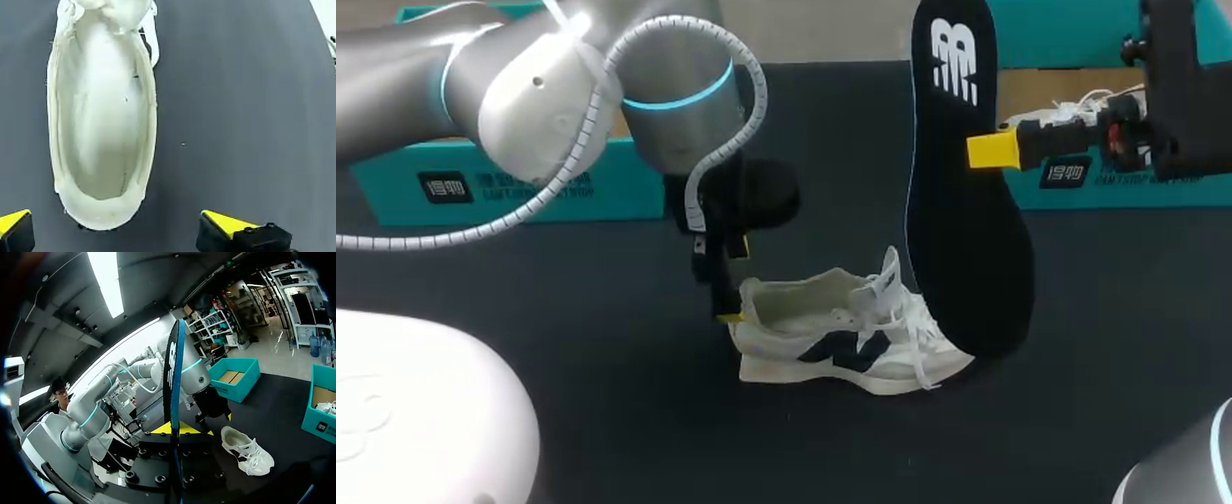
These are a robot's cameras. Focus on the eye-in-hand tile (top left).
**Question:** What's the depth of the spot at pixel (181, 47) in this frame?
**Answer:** roughly 273 millimeters

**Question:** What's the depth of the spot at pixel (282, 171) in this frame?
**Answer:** roughly 287 millimeters

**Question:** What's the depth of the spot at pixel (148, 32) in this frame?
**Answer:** roughly 251 millimeters

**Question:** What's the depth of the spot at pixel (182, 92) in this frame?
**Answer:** roughly 263 millimeters

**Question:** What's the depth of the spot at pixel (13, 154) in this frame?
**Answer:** roughly 201 millimeters

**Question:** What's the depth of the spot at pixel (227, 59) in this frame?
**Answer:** roughly 288 millimeters

